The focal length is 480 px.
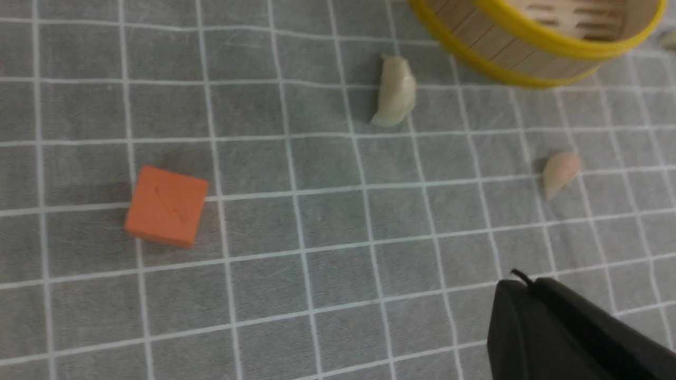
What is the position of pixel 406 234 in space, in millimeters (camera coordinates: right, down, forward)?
(46, 27, 337)

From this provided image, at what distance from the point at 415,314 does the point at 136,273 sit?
0.179m

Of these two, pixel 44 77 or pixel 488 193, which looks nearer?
pixel 44 77

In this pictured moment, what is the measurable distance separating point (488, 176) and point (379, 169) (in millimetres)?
94

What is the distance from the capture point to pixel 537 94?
0.416 meters

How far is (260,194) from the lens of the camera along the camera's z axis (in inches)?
12.16

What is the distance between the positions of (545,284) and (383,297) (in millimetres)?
218

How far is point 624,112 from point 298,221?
1.111 feet

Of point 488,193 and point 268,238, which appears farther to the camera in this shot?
point 488,193

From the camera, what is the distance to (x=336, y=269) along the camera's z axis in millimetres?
314

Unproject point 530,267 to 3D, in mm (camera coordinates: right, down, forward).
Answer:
(145, 55, 367)

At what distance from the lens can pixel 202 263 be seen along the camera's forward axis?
28.7 cm

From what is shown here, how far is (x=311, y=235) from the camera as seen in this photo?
0.314 metres

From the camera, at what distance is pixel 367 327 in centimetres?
31.2

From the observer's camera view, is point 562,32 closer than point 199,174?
No

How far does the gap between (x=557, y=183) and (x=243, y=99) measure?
0.860ft

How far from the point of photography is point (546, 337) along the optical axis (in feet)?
0.283

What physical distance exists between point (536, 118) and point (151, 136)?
30.7cm

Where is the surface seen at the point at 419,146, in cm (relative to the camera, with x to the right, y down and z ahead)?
(5.9, -3.7, 35.9)

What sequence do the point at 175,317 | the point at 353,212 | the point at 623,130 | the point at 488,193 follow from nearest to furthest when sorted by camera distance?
1. the point at 175,317
2. the point at 353,212
3. the point at 488,193
4. the point at 623,130

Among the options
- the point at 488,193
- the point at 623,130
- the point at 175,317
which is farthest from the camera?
the point at 623,130

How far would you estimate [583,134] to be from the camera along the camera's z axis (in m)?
0.424

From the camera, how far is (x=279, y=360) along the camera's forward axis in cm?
28.9
